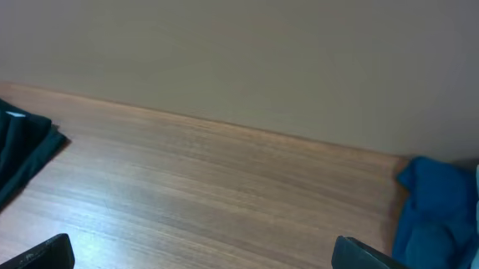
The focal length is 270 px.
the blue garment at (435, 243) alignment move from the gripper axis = right 0.302 m, then down 0.194 m
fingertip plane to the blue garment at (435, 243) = 0.206 m
